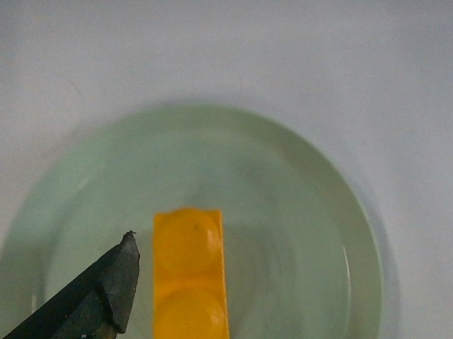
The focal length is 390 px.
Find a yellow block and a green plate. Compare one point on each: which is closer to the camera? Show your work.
Yellow block: at (191, 288), depth ≈ 14.5 cm
Green plate: at (331, 251), depth ≈ 20.2 cm
Compare the depths: 14.5 < 20.2
Answer: yellow block
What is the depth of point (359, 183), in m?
0.23
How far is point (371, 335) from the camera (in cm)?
18.0
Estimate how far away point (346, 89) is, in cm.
24.9
